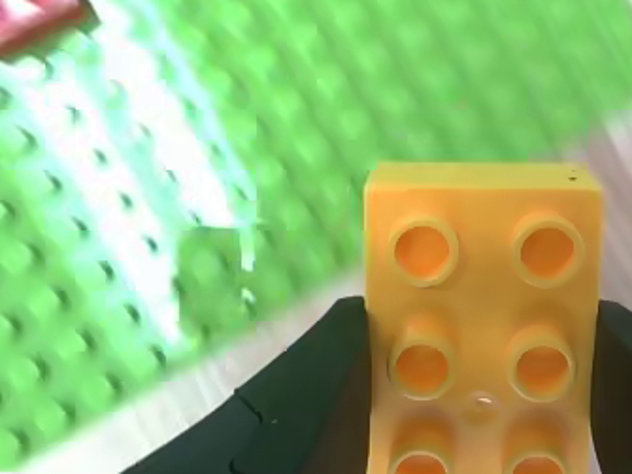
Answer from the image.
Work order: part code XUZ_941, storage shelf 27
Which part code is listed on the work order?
The part code listed is XUZ_941.
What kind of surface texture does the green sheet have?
It is covered in rows of small raised round studs.
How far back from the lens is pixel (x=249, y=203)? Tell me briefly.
Approximately 9.9 inches.
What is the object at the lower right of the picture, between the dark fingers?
It is a yellow-orange toy building brick with round hollow studs.
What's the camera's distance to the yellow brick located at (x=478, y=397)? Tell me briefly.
Close to 4.0 inches.
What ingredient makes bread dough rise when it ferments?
Yeast
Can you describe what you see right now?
My dark gripper fingers are on either side of a yellow-orange toy brick, with a green studded baseplate behind it and part of a red object in the top left corner.
